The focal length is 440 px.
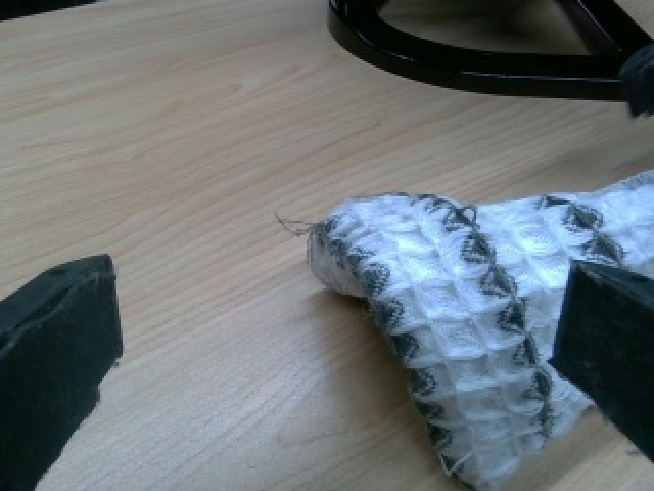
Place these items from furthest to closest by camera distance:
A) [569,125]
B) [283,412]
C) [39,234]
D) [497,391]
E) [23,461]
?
[569,125], [39,234], [283,412], [497,391], [23,461]

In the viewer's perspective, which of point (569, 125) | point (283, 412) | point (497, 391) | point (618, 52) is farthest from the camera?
point (618, 52)

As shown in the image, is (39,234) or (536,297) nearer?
(536,297)

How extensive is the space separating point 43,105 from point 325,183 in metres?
0.20

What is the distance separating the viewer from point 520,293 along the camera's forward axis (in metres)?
0.12

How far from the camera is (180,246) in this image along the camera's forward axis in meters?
0.19

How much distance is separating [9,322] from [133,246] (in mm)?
139

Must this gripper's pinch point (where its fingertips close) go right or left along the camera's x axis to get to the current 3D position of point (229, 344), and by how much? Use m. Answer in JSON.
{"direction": "left", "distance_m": 0.037}

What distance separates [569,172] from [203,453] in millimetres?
220

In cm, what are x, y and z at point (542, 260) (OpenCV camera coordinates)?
(5.8, 0.4, 12.4)

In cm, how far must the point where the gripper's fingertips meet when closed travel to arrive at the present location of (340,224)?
3.5

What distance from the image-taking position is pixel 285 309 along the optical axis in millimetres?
173

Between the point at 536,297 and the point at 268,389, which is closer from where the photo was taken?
the point at 536,297

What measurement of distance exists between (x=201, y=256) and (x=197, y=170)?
2.50 inches

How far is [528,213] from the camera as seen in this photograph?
0.13 m

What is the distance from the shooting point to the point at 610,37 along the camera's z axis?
33.2cm

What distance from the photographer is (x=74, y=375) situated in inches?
2.81

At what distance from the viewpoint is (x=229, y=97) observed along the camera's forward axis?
0.945 feet

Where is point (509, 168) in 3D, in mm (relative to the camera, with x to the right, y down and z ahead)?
(95, -40, 240)

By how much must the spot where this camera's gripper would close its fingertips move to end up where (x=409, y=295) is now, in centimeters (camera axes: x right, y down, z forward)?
(2.0, 0.7, 0.5)

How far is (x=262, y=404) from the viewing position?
146mm

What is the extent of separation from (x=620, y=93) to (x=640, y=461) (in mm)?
235

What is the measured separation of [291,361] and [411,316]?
5.8 cm

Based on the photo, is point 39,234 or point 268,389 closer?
point 268,389

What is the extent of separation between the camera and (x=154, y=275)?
18.2 cm

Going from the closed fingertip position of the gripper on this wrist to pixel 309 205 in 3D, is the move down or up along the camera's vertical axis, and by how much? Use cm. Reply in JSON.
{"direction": "up", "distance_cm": 2.6}

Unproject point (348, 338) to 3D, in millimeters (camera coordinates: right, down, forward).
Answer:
(8, 35, 165)
